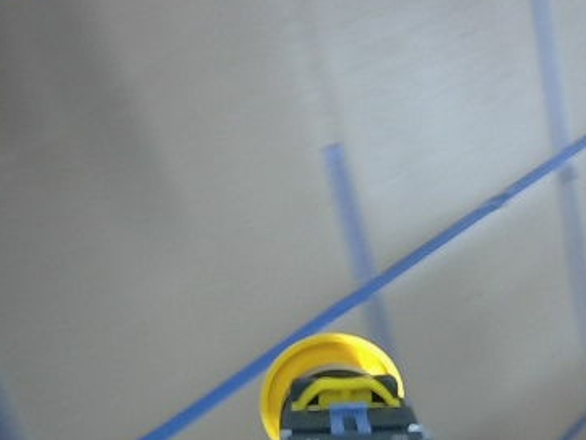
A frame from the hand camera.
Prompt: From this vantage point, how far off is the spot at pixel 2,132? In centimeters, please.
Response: 35 centimeters.

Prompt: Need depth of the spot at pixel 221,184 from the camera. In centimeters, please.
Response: 43 centimeters.

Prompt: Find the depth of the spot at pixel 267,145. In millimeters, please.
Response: 449 millimeters.

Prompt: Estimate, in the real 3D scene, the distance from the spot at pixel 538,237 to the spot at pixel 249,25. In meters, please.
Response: 0.33 meters.

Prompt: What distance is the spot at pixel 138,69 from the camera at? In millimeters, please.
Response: 394 millimeters.

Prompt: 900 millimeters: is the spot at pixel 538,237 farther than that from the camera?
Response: No.

